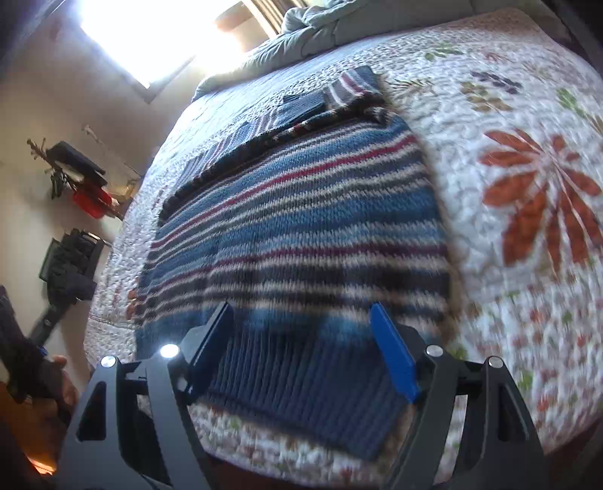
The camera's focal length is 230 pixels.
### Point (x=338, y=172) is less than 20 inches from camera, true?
yes

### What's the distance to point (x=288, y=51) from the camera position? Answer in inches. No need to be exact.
Depth: 26 inches.

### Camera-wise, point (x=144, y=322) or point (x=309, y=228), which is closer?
point (x=309, y=228)

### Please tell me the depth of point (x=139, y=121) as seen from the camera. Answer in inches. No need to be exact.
Depth: 70 inches.

